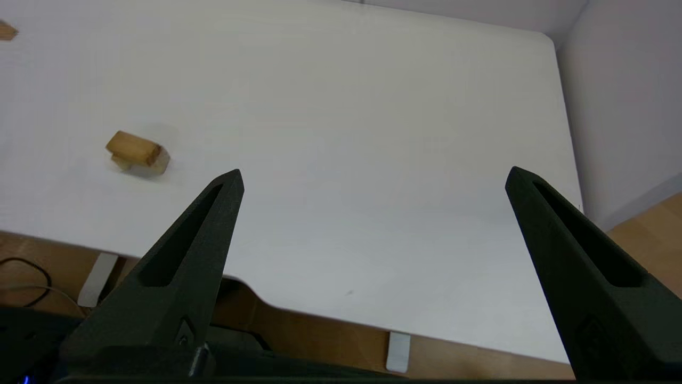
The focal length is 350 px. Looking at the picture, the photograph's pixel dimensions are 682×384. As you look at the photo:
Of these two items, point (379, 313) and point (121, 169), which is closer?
point (379, 313)

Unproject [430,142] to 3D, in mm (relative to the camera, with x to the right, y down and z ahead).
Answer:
(130, -79, 509)

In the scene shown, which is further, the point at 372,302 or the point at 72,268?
the point at 72,268

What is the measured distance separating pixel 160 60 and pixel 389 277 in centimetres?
51.8

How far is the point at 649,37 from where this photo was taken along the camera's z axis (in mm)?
439

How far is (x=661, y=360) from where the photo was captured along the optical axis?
0.204 feet

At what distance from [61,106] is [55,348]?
0.37 m

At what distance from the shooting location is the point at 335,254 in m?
0.41

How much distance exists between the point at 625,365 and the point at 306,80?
22.01 inches

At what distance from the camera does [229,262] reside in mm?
400

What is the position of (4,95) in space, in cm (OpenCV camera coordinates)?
(-51.2, -15.2, 52.1)

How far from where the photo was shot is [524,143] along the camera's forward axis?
0.52 meters

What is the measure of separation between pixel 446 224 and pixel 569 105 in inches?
13.91

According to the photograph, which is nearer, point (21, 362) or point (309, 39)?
point (21, 362)

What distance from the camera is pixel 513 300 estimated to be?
15.37 inches

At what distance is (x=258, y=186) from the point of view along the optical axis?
17.95 inches

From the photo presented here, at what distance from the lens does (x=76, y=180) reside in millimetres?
449

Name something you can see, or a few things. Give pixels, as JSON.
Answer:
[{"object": "cable", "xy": [29, 287]}]
